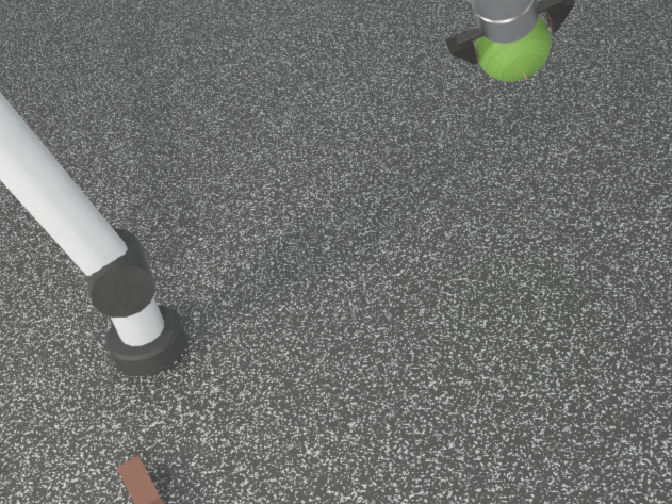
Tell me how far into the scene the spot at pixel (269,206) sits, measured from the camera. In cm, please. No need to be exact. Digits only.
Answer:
120
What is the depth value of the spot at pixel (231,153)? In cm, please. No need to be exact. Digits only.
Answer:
133
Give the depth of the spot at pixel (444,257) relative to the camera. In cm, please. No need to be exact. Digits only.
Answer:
106
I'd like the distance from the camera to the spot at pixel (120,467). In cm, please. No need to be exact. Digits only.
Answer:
86
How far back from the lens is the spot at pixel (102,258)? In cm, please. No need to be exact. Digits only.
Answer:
89
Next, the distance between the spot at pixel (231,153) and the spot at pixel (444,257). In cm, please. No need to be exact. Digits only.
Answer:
43
